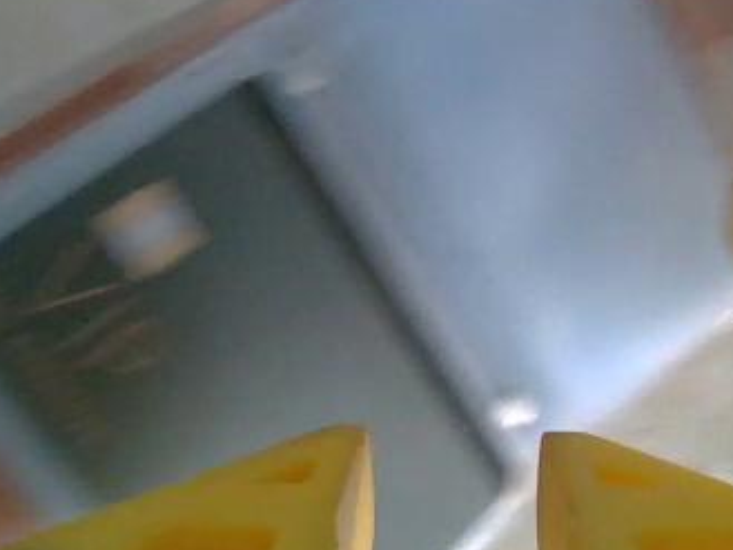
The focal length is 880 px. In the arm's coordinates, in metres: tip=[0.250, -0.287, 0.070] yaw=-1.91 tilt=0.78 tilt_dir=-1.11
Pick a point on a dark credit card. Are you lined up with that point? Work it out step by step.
Dark credit card: pixel (174, 328)
Spot straight below the gripper: (275, 396)
Error right in the picture ≈ -0.015 m
Error up in the picture ≈ 0.010 m
Picture right, in the arm's axes = (cos(yaw), sin(yaw)) = (cos(-1.91), sin(-1.91)) = (-0.333, -0.943)
Picture up, in the arm's axes = (-sin(yaw), cos(yaw)) = (0.943, -0.333)
Move = error right × picture right + error up × picture up = -0.015 × (-0.333, -0.943) + 0.010 × (0.943, -0.333) = (0.014, 0.011) m
Target = tip + move = (0.250, -0.287) + (0.014, 0.011) = (0.264, -0.276) m
Length of the move = √(0.014² + 0.011²) = 0.018 m
Lined up (within 0.02 m)? 0.018 < 0.02, so yes
